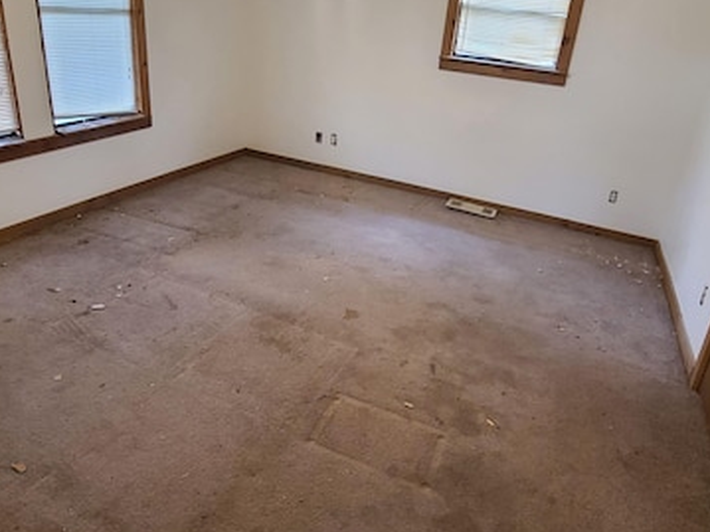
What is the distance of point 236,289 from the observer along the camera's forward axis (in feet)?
9.75

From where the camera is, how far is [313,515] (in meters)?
1.81

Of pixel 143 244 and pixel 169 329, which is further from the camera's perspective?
pixel 143 244

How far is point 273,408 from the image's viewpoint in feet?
7.24

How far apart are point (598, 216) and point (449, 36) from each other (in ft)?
6.04

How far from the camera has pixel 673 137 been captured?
355 centimetres

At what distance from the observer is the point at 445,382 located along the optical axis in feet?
7.95

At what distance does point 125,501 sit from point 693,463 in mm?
2081

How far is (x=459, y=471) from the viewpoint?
2.00 m

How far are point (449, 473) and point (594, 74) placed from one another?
3.03 metres

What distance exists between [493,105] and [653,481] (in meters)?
2.90

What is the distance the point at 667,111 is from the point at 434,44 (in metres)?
1.80

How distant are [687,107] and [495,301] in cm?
201

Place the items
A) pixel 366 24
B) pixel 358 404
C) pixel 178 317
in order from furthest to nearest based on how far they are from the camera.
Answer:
pixel 366 24 > pixel 178 317 > pixel 358 404

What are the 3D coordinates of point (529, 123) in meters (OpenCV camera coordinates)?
(1.38, -1.14, 3.95)

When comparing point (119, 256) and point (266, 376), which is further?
point (119, 256)

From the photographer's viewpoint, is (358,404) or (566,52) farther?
(566,52)

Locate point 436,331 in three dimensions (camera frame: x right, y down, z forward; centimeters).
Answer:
(43, 32, 278)

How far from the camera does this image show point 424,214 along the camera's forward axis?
419 centimetres

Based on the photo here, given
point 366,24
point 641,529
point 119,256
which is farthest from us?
point 366,24

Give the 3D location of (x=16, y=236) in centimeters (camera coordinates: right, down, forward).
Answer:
(-209, -21, 331)

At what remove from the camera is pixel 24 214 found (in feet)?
10.9

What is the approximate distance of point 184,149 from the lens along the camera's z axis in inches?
175
